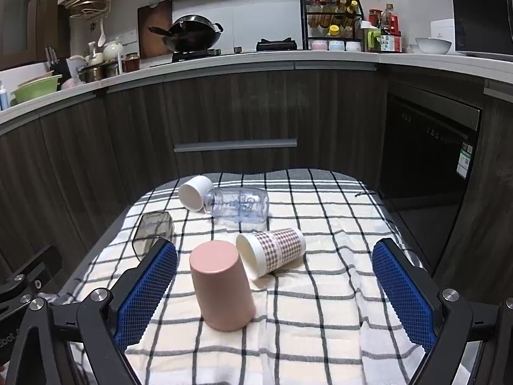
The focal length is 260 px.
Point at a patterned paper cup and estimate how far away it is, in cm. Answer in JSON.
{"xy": [264, 251], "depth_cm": 35.0}
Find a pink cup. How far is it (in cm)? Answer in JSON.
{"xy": [221, 282], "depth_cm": 25.1}
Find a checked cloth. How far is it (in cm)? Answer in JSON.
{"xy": [324, 351], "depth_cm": 24.7}
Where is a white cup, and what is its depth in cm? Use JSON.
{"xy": [191, 193], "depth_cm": 53.8}
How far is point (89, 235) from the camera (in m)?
0.963
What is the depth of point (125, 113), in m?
1.108
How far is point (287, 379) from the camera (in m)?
0.214
